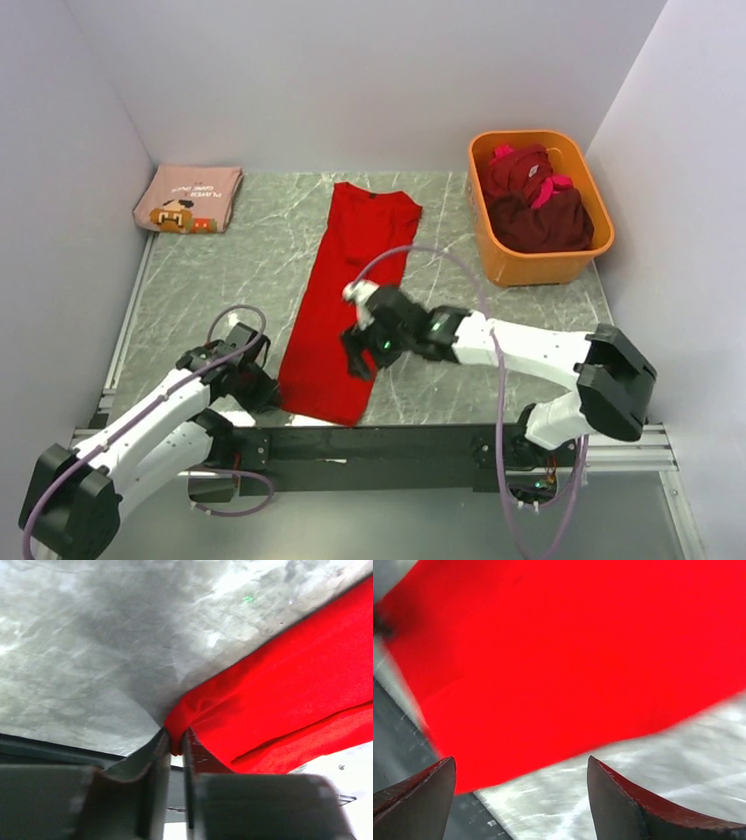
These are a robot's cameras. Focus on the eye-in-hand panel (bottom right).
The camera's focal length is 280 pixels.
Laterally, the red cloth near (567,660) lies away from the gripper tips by three centimetres right.
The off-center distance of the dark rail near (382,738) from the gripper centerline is fifteen centimetres left.
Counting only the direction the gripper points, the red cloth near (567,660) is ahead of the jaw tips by ten centimetres.
